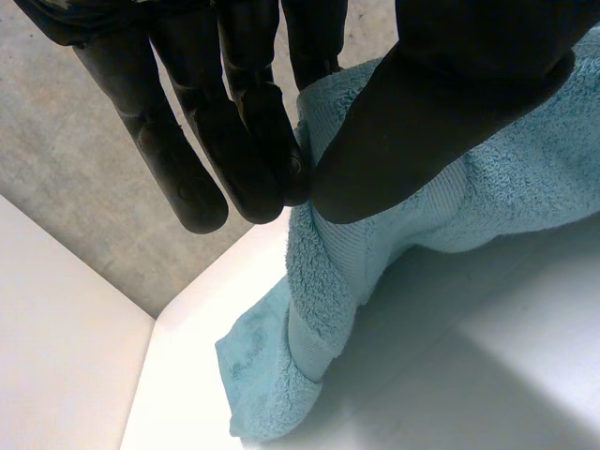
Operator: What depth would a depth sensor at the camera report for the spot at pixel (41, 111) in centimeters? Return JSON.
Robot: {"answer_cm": 61.9}
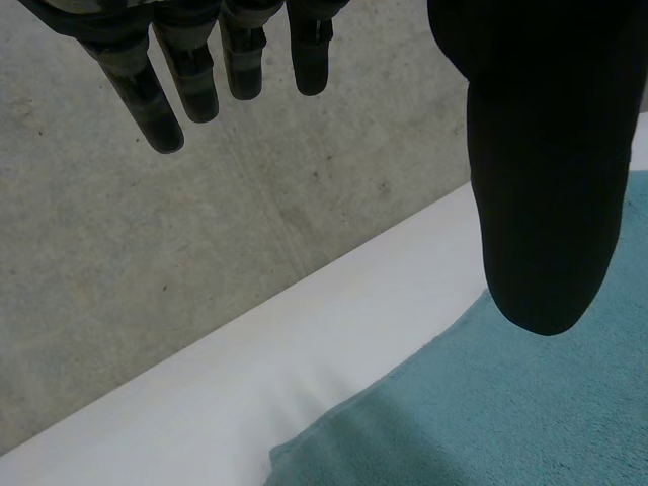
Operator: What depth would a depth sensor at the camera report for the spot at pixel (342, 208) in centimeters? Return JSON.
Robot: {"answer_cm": 72.1}
